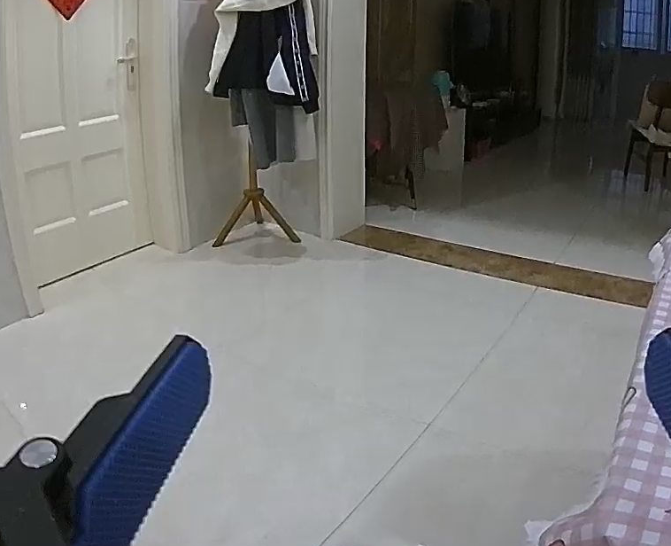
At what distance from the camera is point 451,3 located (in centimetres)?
396.8

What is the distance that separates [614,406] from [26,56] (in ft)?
8.329

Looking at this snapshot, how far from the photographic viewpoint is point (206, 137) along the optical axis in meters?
2.605

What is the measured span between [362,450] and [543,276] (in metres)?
1.301

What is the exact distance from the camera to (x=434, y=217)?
302.6cm

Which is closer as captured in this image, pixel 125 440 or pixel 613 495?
pixel 125 440

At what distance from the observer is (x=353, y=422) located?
149.8cm

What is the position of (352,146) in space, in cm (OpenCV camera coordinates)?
(8.3, -64.1, 274.0)

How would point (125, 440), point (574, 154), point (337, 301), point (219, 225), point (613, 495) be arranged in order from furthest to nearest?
point (574, 154) > point (219, 225) > point (337, 301) > point (613, 495) > point (125, 440)

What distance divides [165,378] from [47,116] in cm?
243.1

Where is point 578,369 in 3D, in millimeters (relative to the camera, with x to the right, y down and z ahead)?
(772, 334, 1637)

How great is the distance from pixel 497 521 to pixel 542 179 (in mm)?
3094

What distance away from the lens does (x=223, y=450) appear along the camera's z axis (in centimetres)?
139.9

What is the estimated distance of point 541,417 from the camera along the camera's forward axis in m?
1.444

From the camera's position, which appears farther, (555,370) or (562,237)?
(562,237)

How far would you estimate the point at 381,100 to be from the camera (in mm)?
2868

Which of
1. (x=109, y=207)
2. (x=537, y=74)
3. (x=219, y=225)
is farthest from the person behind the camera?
(x=537, y=74)

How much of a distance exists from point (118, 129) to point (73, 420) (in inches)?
58.05

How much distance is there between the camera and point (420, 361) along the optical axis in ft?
5.789

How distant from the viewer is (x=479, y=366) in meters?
1.708

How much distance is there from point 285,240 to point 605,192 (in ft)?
7.231

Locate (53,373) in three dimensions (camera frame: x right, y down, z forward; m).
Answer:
(-0.984, 0.375, 1.698)
